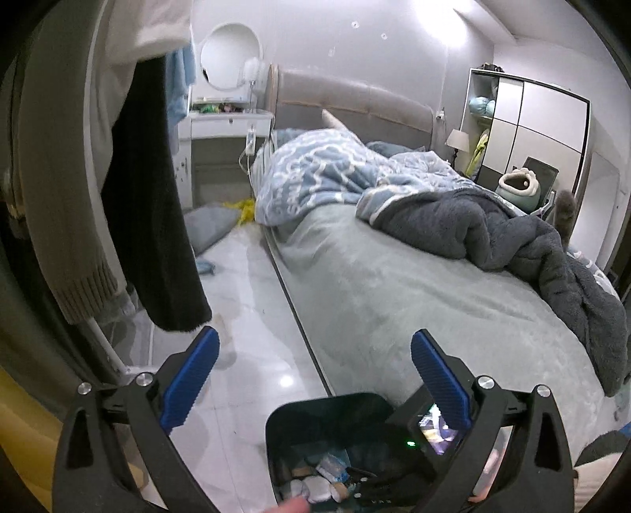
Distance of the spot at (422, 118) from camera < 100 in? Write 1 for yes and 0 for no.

1

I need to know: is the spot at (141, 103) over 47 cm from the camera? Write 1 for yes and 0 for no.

0

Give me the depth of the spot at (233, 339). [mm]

752 mm

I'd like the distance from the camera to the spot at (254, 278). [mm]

1034 mm

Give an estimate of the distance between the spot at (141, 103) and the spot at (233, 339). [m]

0.720 m

